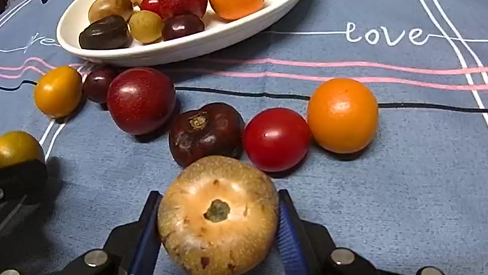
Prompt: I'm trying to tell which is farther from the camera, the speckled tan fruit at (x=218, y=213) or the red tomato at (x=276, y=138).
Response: The red tomato

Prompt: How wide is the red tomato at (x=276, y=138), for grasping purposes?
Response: Approx. 32 mm

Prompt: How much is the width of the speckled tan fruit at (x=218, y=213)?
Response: Approx. 41 mm

